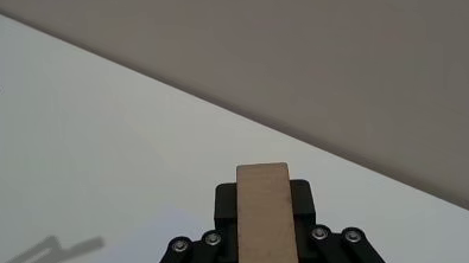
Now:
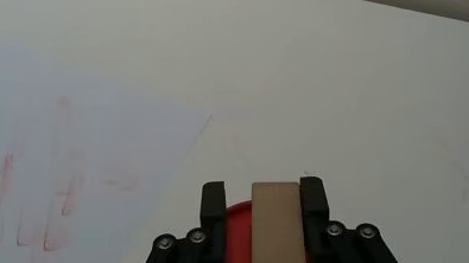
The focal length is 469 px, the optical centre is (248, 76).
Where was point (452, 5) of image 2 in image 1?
out of view
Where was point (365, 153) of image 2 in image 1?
out of view
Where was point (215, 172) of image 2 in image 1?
out of view
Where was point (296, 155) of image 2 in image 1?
out of view
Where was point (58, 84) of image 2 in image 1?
out of view
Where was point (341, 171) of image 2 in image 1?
out of view
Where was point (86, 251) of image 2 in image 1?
out of view
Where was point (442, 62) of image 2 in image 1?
out of view
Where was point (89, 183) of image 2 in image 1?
out of view
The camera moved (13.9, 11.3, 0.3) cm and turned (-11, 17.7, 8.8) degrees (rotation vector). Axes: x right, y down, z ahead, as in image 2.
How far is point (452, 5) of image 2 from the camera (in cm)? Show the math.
In image 1: out of view, so can't triangulate
Depth by eye ≈ 32.9 cm
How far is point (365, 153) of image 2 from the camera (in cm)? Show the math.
In image 1: out of view, so can't triangulate
Depth by eye ≈ 24.2 cm
